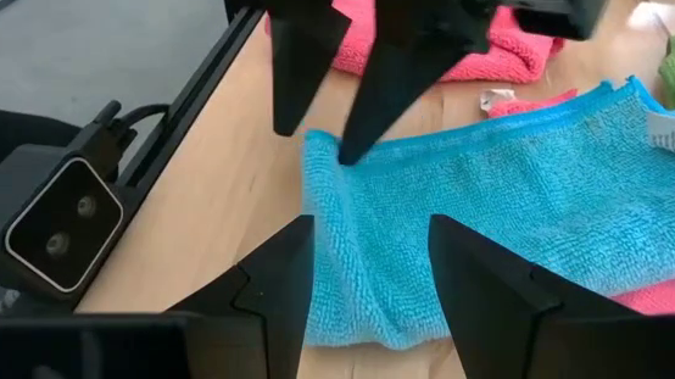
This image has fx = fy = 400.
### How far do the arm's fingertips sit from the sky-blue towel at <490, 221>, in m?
roughly 0.099 m

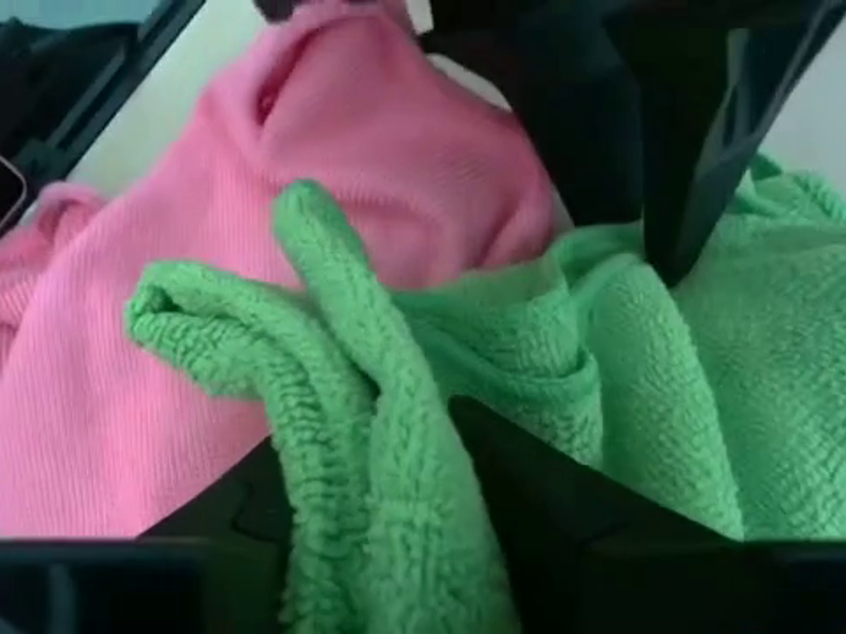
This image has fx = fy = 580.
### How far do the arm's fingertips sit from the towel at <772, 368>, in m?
roughly 0.077 m

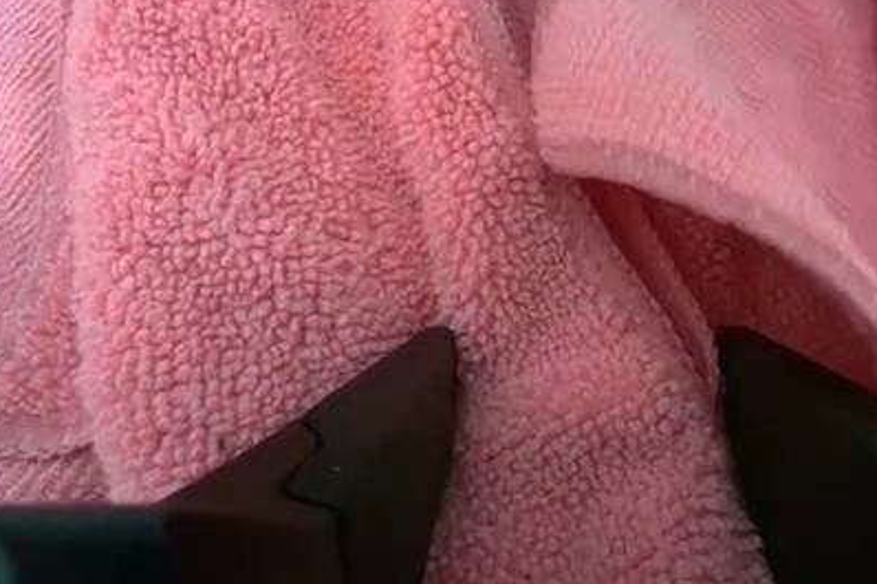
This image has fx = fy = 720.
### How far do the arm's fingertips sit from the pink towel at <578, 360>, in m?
roughly 0.012 m

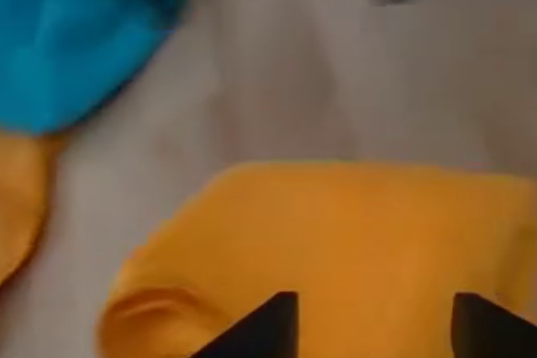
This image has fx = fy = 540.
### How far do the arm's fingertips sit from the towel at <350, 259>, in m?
roughly 0.054 m

